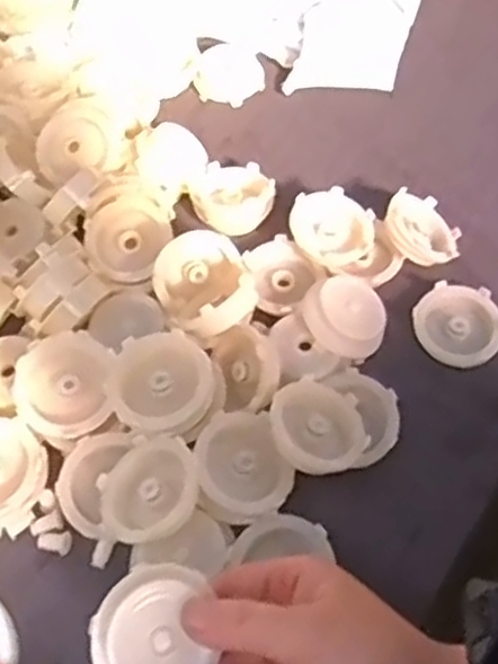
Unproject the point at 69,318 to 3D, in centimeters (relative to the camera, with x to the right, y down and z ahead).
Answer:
(-10.7, -1.0, 48.0)

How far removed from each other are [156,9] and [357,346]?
0.333 m

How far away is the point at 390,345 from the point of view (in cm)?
49.2

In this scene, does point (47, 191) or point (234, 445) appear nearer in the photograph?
point (234, 445)

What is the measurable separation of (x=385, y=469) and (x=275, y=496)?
0.212ft

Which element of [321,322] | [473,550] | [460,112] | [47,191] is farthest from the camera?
[473,550]

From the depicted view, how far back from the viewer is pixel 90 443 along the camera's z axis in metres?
0.441

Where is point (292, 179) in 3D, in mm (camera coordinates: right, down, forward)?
(31, -111, 555)

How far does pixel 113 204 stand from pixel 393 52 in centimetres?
26.7

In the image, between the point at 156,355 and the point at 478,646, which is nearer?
the point at 478,646

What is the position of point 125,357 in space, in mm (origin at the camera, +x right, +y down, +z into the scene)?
(-68, 13, 443)

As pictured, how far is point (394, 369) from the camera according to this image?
1.606 feet

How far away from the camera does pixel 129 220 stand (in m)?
0.511

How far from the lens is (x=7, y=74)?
544 millimetres

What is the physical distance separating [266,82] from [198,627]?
412 millimetres

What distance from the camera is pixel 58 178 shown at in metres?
0.517

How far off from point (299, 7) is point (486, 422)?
0.363 meters

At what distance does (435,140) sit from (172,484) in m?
0.322

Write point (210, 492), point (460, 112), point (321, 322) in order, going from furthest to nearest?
1. point (460, 112)
2. point (321, 322)
3. point (210, 492)

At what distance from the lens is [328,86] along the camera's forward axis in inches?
23.48

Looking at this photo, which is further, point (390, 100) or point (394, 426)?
point (390, 100)

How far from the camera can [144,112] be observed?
0.566 metres

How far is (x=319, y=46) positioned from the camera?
1.963 feet
